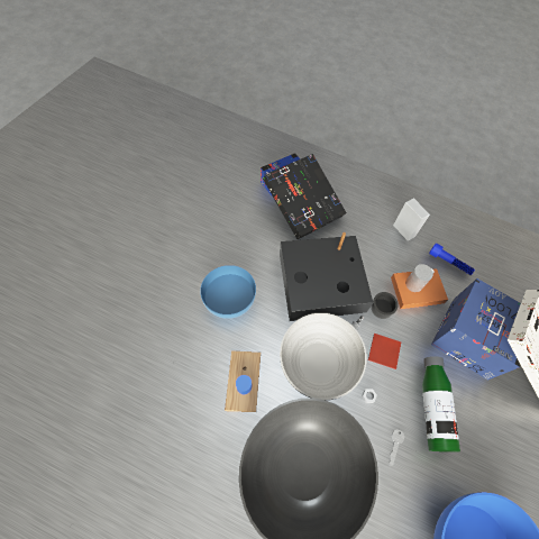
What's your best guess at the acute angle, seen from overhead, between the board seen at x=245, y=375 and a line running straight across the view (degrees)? 86
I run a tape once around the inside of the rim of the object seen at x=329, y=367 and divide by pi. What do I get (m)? 0.126
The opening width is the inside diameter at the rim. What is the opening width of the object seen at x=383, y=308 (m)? 0.036
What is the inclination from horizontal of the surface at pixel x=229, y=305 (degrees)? 0
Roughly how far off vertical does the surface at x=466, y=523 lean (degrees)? 90
